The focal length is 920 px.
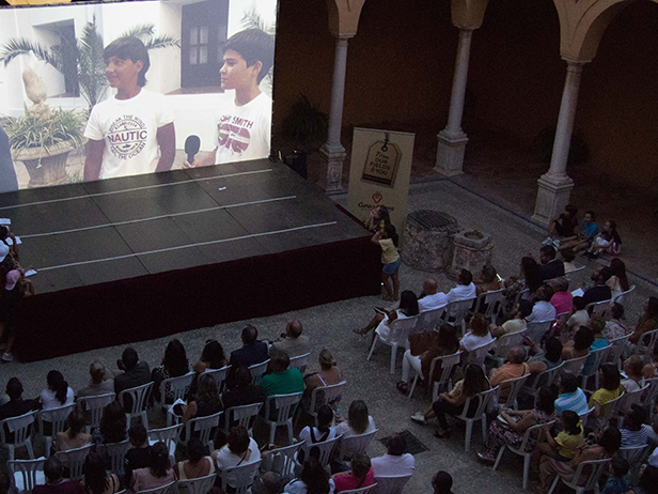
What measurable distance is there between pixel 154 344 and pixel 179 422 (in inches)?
107

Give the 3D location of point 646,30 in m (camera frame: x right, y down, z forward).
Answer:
(5.59, -3.82, 16.85)

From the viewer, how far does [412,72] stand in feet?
67.1

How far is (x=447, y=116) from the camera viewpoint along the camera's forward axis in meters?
21.4

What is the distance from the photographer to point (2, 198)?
42.1 ft

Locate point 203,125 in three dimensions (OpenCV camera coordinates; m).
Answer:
(-1.96, -1.90, 14.35)

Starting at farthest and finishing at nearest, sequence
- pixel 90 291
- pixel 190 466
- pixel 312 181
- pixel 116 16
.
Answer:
pixel 312 181, pixel 116 16, pixel 90 291, pixel 190 466

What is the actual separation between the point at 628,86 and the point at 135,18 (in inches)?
371

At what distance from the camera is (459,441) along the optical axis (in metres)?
9.62

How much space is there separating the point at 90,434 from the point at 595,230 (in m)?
9.04

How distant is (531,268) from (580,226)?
4.02 metres

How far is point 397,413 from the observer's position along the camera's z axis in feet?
33.0

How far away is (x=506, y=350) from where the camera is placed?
10.2 meters

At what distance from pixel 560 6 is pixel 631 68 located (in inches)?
125

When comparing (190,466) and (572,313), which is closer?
(190,466)

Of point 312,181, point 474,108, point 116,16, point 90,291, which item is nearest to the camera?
point 90,291

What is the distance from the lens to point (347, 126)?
20.0 m

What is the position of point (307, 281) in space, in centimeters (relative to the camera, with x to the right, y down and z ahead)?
(-29, 46, 1218)

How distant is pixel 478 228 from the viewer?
1536 cm

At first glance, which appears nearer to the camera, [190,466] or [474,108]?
[190,466]

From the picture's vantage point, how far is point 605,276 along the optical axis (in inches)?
438

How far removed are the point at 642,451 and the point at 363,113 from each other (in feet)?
41.8

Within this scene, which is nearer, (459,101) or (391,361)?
(391,361)
